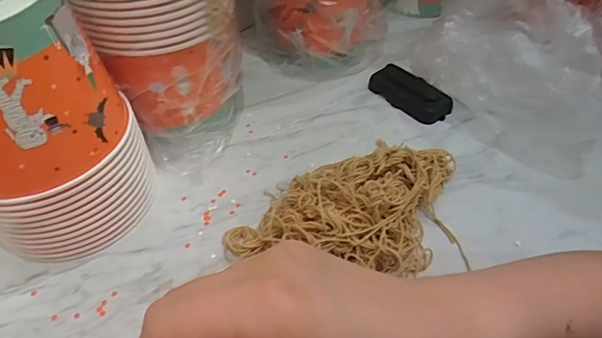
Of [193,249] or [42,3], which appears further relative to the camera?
[193,249]

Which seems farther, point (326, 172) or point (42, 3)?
point (326, 172)

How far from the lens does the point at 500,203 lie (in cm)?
45.6

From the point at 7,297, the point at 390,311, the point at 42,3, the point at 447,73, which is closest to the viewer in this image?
the point at 390,311

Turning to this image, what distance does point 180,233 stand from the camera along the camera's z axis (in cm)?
43.6

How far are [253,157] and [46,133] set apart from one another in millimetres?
219

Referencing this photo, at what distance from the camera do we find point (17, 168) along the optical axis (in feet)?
1.118

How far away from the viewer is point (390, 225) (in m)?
0.395

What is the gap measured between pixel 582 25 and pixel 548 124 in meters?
0.111

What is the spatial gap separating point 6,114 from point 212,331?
0.255 meters

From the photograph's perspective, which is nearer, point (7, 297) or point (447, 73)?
point (7, 297)

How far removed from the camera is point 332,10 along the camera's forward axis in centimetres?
51.2

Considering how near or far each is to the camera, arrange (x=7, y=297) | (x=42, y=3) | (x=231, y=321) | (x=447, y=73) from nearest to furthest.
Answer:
(x=231, y=321), (x=42, y=3), (x=7, y=297), (x=447, y=73)

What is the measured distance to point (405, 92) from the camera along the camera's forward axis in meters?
0.558

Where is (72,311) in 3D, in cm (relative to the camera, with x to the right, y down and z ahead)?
(-19.9, 12.5, 38.3)

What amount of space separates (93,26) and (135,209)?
178 millimetres

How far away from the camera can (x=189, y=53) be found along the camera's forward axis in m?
0.439

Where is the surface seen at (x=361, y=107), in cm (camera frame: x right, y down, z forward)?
(7.8, -8.0, 56.4)

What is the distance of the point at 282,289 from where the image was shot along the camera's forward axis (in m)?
0.160

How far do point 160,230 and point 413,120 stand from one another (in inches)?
12.54

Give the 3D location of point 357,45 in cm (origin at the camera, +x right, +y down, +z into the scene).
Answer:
(7.9, -17.1, 60.8)

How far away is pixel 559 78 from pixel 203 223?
0.395 metres

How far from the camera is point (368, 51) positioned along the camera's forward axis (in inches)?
25.82
